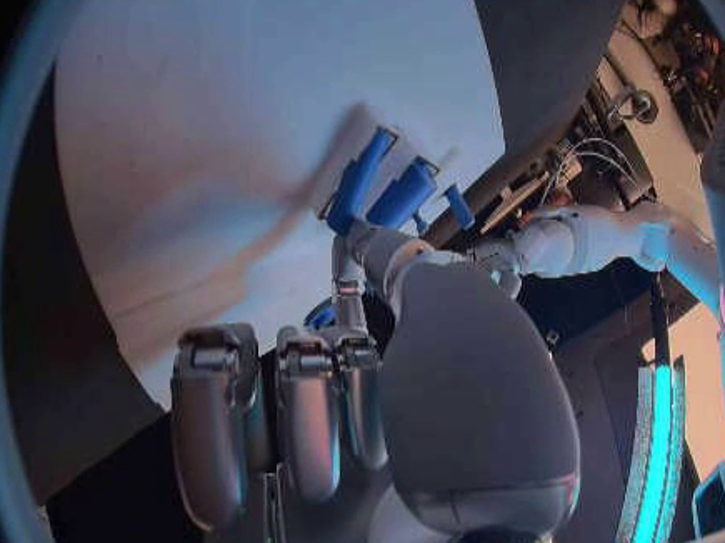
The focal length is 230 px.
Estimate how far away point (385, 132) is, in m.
0.099
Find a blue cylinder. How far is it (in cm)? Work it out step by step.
Position in the image: (405, 195)
Edges: (390, 185), (418, 207)
Size in pixels = sqrt((418 - 390)^2 + (207 - 185)^2) = 36 px
Real size ≈ 2.1 cm
Distance from the camera = focal length * real size / size in pixels = 230 * 2.1 / 36 = 13.4 cm
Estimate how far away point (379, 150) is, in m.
0.103
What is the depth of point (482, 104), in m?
0.150
